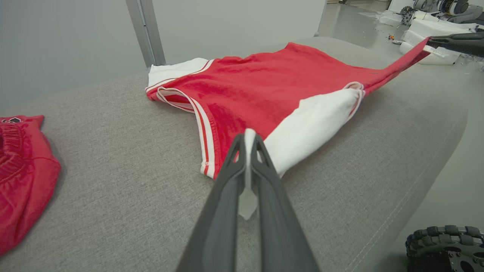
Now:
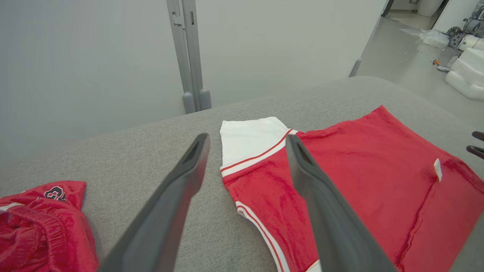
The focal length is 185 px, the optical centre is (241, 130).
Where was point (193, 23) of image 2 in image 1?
out of view
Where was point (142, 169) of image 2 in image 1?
[98, 101]
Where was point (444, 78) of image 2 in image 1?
[398, 49]
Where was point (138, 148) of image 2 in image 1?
[96, 91]
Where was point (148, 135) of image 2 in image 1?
[106, 82]
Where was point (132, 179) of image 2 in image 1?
[88, 108]
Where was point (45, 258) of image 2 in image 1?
[1, 149]
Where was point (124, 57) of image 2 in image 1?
[82, 31]
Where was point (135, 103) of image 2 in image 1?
[98, 81]
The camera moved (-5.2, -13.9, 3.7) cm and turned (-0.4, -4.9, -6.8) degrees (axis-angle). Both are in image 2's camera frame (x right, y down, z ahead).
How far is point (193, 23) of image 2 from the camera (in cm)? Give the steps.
Match in image 1: out of view, so can't triangulate
Estimated depth ≈ 54.9 cm
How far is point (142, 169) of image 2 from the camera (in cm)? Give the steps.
Match in image 1: (98, 101)
Lens distortion: small
With the camera's turn undone = (98, 101) rotated by (0.4, 4.9, 6.8) degrees = (126, 87)
Disparity in y = 87 − 169 = -82 px
Pixels from centre = 87 − 130 = -43 px
Depth = (focal length × move down − pixels from centre × move ahead) ÷ disparity = (185 × (-13.9) − (-43) × 3.7) ÷ (-82) = (-2571.5 − (-159.1)) ÷ (-82) = -2412.4 ÷ (-82) = 29.4 cm
